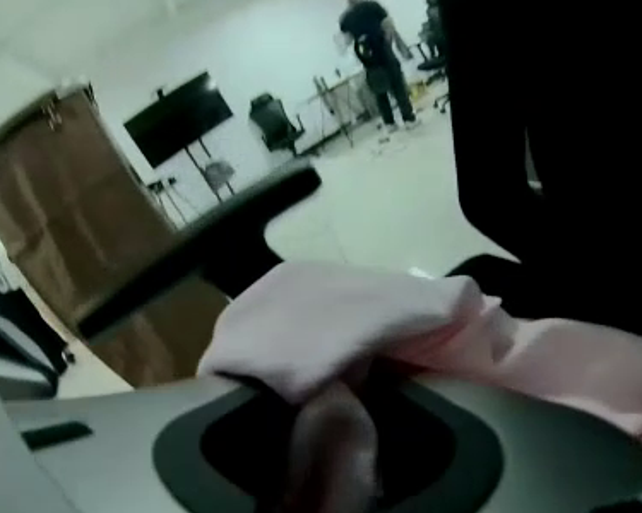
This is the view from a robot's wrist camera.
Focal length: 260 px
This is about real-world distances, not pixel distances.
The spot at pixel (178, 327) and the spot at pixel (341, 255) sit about 3 feet from each other.
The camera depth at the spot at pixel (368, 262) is 4 feet.
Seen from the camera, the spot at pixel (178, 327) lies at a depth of 2 feet.
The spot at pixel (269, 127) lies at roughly 11 feet from the camera.
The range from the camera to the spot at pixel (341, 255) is 4 feet.
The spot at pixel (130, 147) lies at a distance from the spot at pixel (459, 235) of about 13 feet.
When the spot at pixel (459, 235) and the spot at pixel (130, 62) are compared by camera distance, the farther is the spot at pixel (130, 62).
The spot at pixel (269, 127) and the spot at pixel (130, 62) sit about 7 feet from each other.
